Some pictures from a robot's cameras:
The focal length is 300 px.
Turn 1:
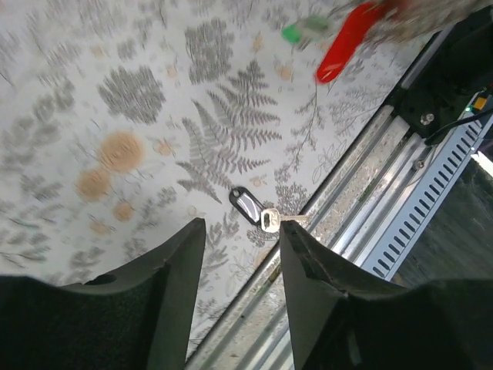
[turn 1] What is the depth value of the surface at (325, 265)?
8.8 cm
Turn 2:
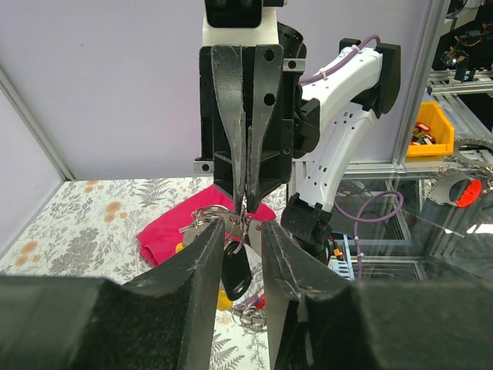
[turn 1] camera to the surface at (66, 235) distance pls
27.8 cm
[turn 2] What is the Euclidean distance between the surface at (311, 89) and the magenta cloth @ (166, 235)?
46.2 cm
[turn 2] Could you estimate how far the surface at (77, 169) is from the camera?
97.2 cm
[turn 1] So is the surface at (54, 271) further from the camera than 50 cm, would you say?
No
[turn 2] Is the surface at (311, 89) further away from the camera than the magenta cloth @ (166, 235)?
No
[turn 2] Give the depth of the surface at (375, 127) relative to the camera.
77.2 cm
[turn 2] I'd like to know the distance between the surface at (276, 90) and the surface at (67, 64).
76.2 cm
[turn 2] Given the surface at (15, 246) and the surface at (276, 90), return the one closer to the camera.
The surface at (276, 90)
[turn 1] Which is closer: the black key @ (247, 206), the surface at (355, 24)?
The surface at (355, 24)
